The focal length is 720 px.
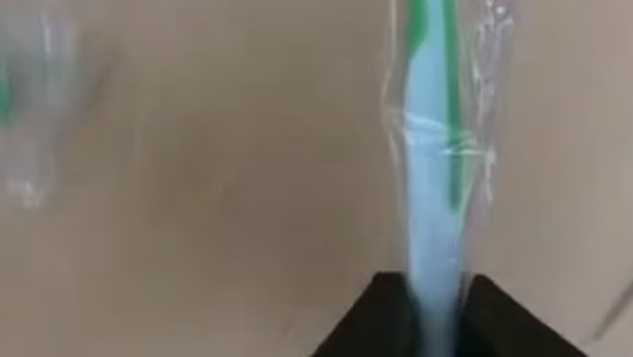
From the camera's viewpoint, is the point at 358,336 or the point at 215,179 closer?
the point at 358,336

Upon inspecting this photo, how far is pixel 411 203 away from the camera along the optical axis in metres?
0.113

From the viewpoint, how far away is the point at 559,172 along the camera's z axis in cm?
11.7

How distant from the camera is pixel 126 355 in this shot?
0.359ft

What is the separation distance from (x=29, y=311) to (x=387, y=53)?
6.5 cm

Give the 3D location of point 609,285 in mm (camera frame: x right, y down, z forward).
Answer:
(52, 19, 123)

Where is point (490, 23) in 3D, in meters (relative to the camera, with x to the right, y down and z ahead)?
(0.027, -0.024, 0.110)

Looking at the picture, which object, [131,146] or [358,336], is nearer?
[358,336]

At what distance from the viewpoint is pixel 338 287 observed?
0.372 feet

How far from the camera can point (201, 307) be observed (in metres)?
0.110

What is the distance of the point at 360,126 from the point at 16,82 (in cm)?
4.9

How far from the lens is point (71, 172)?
0.338 feet

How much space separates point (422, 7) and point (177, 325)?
0.061 metres

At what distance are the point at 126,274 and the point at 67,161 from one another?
1.9 centimetres

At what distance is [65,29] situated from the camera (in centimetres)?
9.9

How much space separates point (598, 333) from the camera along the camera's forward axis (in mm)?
124
